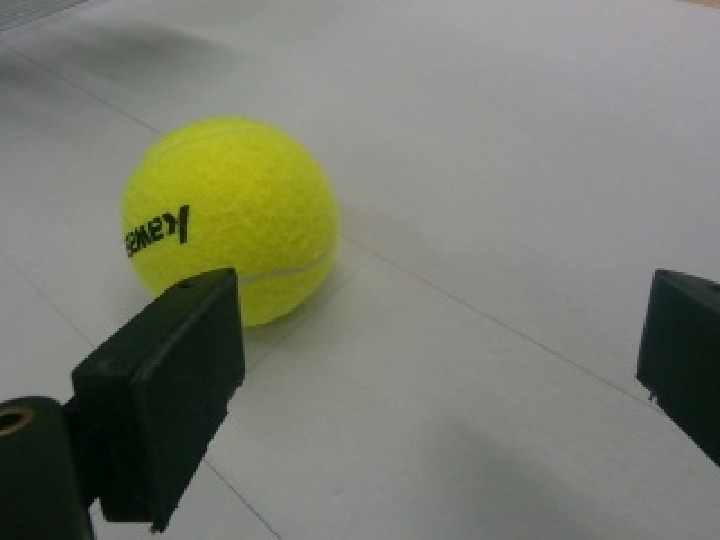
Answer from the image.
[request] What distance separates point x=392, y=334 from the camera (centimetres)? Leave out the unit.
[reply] 16.8
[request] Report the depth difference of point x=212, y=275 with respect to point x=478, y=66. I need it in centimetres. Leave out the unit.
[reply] -18.9
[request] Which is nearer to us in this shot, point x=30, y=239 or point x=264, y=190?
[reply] point x=264, y=190
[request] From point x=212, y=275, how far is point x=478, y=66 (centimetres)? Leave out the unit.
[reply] 24.4
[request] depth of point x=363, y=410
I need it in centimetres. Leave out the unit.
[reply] 15.1
